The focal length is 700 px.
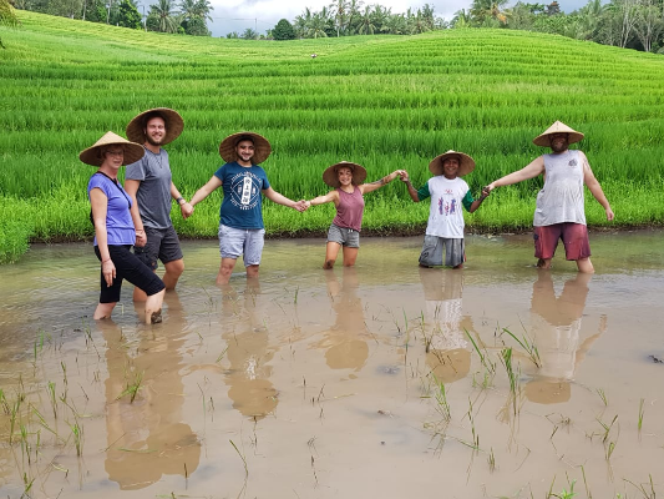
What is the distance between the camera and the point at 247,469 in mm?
2476

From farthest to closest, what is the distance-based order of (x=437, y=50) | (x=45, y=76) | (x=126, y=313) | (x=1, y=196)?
1. (x=437, y=50)
2. (x=45, y=76)
3. (x=1, y=196)
4. (x=126, y=313)

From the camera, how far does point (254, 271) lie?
18.7ft

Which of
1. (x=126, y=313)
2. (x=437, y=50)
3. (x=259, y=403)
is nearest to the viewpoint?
(x=259, y=403)

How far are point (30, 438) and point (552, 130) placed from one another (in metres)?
4.62

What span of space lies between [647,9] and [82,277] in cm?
5408

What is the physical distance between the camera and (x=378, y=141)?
10607mm

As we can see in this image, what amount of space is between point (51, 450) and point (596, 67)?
76.8 ft

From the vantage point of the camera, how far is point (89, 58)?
84.8 ft

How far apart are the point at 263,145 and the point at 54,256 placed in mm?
2633

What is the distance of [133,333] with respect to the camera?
4.15m

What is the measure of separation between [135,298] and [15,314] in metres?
0.79

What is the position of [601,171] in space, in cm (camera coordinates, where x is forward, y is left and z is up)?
(951, -364, 105)

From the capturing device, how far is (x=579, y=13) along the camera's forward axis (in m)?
68.0

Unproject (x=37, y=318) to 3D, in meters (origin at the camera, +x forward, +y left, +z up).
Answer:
(4.49, 1.91, -0.45)

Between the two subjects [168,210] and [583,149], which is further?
[583,149]

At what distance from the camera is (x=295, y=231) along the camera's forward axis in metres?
7.81

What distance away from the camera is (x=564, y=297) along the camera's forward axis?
16.6ft

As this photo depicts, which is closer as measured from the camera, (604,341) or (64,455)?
(64,455)

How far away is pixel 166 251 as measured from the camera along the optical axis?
505cm

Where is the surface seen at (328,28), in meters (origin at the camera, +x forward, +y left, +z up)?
(78.69, 0.43, 24.96)

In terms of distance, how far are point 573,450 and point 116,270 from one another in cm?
287

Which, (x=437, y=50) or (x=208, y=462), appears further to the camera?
(x=437, y=50)
